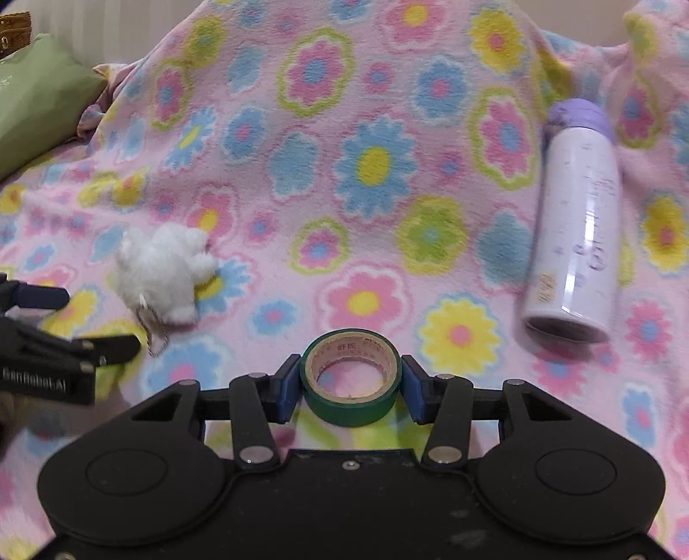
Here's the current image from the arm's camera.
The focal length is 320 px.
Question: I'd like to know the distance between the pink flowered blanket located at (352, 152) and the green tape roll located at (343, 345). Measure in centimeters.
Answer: Approximately 15.3 cm.

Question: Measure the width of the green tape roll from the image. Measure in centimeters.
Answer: Approximately 4.0 cm.

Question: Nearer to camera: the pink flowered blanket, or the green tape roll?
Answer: The green tape roll.

